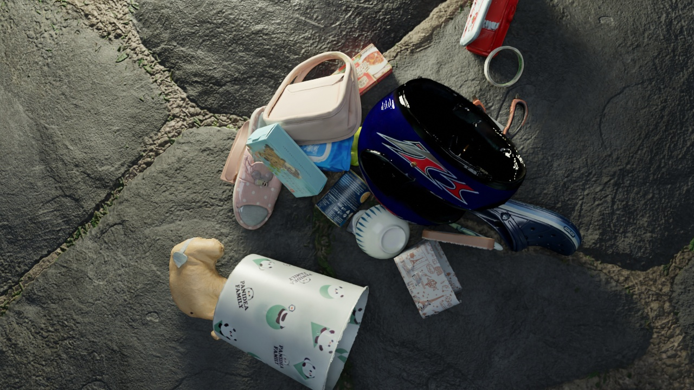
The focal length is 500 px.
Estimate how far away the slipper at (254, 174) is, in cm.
108.1
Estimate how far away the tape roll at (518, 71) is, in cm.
107.1
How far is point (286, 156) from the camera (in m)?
1.018
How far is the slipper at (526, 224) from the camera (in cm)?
101.6
